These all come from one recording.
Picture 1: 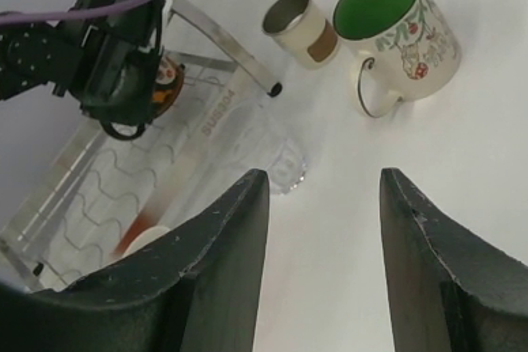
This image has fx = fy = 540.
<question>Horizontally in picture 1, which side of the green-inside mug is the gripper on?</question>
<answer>left</answer>
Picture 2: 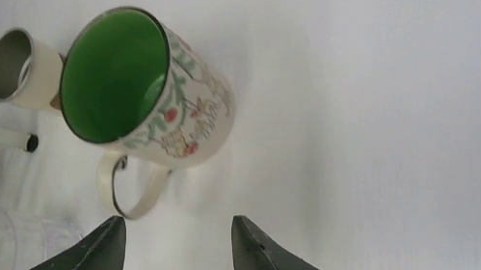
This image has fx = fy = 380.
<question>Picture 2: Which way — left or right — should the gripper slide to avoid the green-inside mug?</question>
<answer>right</answer>
